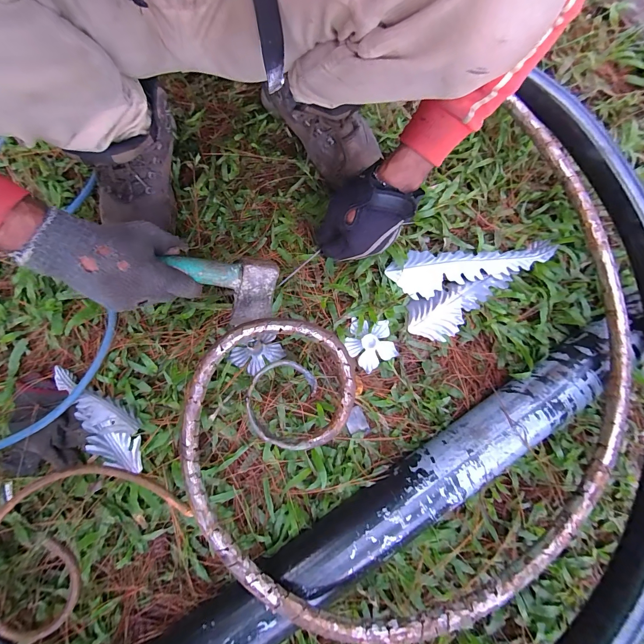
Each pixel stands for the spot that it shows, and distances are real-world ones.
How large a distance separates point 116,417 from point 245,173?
0.409 metres

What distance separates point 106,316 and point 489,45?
0.518m

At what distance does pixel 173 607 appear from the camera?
1.396 ft

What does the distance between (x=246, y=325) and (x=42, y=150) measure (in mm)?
458

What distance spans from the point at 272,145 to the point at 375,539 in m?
0.584

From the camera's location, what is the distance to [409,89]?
254mm

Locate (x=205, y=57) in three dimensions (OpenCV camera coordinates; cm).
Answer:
(-14.0, -32.0, 36.2)

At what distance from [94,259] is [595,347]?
24.81 inches

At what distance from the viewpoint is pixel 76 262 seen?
30.9 centimetres

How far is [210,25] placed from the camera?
31.8cm

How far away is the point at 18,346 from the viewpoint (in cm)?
43.7

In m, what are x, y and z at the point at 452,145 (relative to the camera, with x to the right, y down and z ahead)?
(0.137, -0.191, 0.347)

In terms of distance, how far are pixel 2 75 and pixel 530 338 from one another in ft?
2.095

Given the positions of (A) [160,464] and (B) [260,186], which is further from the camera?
(B) [260,186]

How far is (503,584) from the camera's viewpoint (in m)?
0.388

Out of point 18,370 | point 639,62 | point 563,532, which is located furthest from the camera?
point 639,62

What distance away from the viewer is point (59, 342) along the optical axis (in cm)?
44.8

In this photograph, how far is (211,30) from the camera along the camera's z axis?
0.323m

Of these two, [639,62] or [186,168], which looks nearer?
[186,168]

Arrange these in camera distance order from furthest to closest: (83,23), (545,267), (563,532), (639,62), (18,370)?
(639,62) > (545,267) > (18,370) > (563,532) > (83,23)

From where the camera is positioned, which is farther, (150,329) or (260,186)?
(260,186)

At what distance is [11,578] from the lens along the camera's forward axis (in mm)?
388

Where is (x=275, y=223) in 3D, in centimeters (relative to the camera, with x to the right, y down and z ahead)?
(-7.7, -16.2, 51.6)
